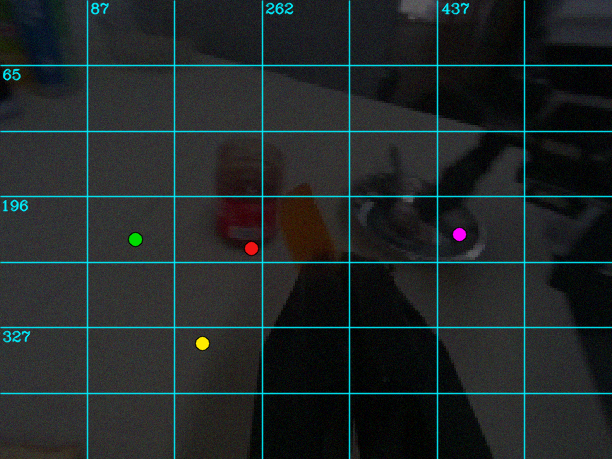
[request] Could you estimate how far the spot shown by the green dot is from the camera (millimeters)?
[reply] Roughly 326 millimeters.
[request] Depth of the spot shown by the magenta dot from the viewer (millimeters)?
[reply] Roughly 385 millimeters.
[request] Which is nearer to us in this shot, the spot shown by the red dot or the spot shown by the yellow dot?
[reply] The spot shown by the yellow dot.
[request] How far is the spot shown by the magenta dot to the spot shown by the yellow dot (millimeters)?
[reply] Roughly 271 millimeters.
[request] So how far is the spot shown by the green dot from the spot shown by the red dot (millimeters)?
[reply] Roughly 101 millimeters.
